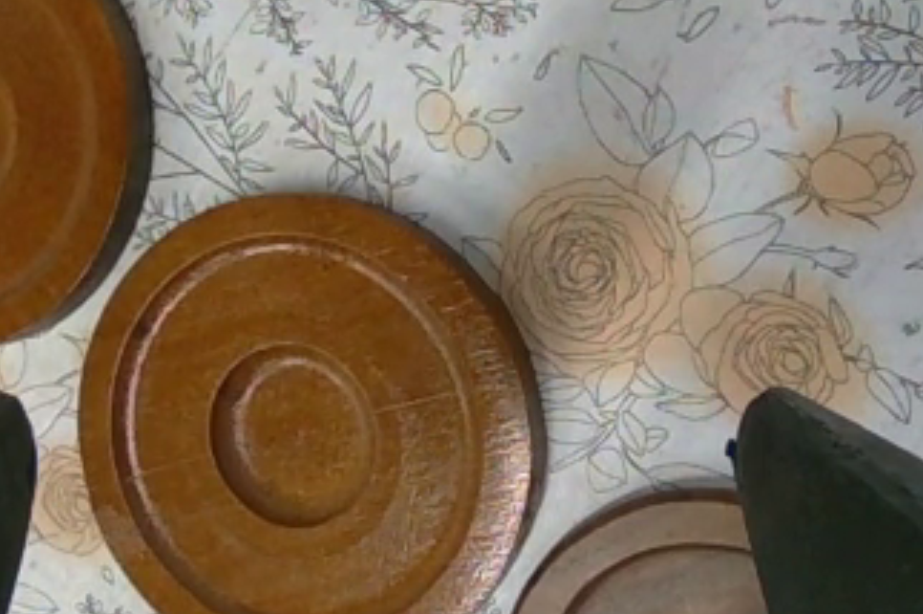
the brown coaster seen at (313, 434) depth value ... 11.0 inches.
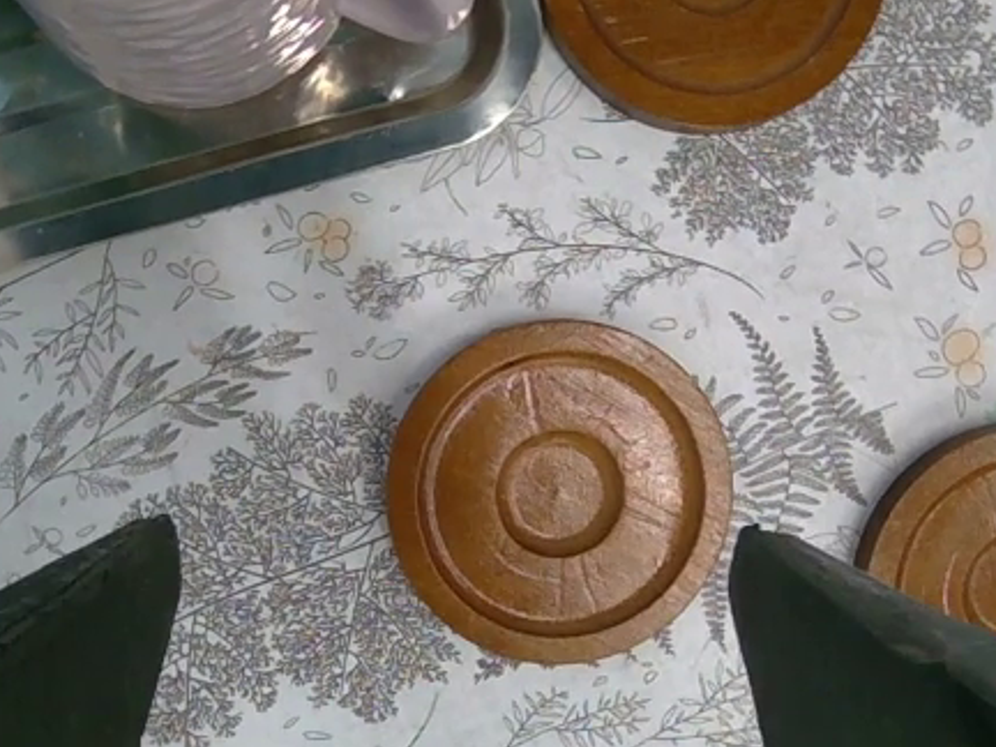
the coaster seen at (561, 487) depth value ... 12.4 inches.
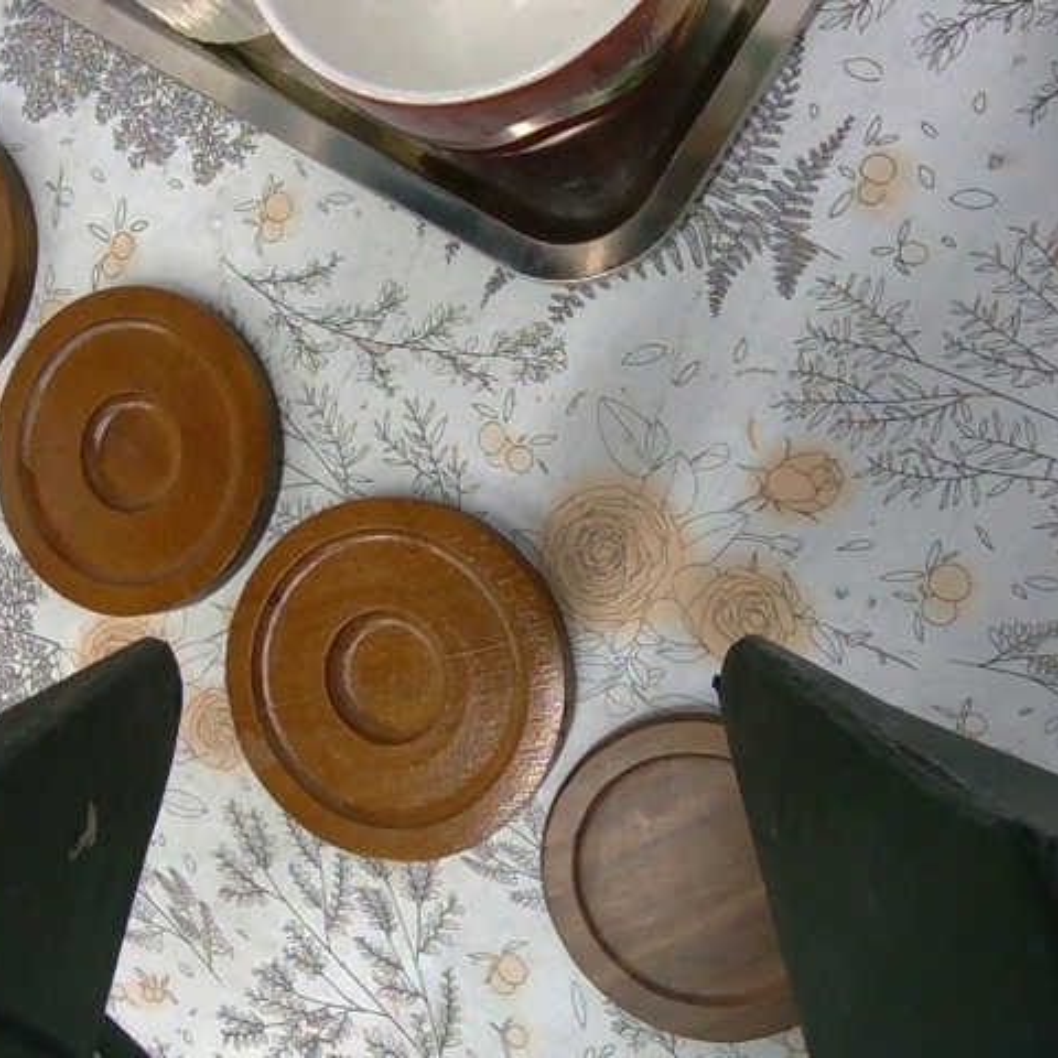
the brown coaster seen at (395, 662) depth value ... 11.4 inches.
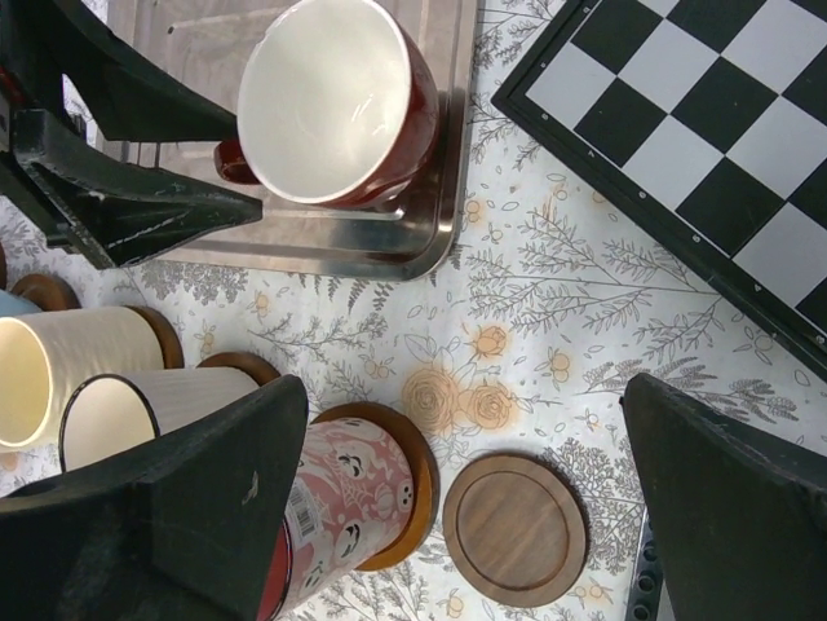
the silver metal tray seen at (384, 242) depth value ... 14.5 inches.
